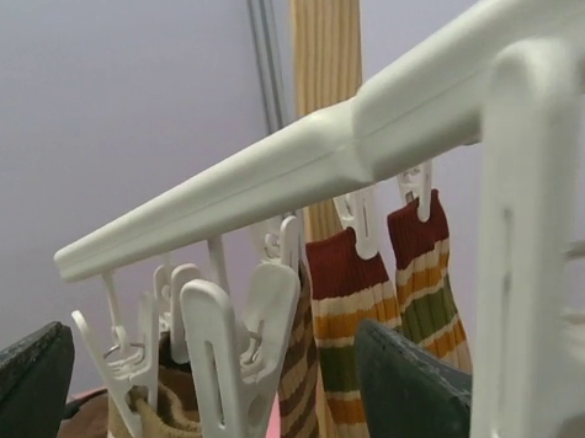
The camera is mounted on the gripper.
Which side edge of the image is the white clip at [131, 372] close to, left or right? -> left
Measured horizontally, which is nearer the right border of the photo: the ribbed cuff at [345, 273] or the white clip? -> the ribbed cuff
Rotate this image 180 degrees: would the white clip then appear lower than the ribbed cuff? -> no
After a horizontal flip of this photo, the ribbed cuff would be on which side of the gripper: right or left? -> left
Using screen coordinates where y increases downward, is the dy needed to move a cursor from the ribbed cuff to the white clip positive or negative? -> positive
